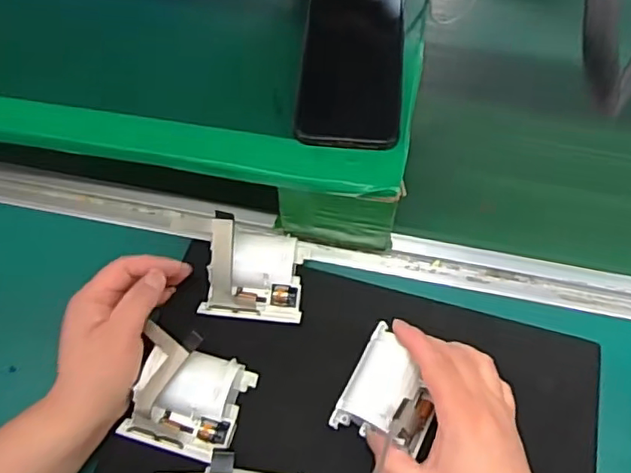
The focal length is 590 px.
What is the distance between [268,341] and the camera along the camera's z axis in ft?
1.55

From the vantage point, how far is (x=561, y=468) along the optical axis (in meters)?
0.43

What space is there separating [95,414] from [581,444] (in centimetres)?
35.3

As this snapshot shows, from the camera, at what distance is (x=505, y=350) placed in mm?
476

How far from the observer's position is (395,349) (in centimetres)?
42.2

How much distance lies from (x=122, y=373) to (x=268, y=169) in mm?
178

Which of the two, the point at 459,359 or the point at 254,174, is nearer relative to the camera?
the point at 459,359

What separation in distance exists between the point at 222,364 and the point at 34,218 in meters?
0.52

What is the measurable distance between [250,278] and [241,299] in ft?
0.06

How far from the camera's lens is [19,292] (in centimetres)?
88.2

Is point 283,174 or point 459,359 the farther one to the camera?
point 283,174

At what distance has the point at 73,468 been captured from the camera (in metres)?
0.42

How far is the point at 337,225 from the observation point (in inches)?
19.56

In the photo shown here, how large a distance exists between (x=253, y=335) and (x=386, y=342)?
0.359ft

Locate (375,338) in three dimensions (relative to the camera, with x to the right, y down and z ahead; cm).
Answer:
(4.6, 7.5, 43.9)

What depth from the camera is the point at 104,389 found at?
41.2 centimetres

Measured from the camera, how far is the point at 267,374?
0.46 meters

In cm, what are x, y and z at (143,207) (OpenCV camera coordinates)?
(-15.7, -2.8, 55.2)

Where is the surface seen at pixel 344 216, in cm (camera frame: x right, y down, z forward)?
(2.5, -1.7, 48.8)

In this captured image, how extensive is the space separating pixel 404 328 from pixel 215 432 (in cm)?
15.0
